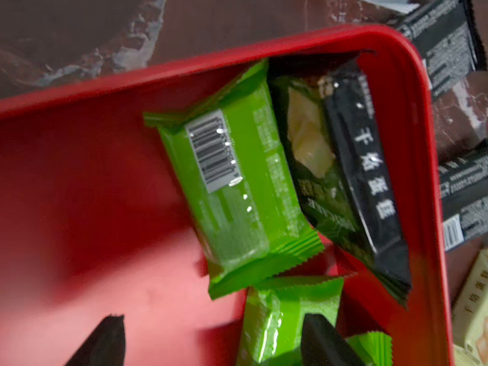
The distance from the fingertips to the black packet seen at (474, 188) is 16 cm.
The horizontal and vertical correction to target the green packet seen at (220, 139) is 0 cm to the right and 4 cm up.
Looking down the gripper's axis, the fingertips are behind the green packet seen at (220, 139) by 4 cm.
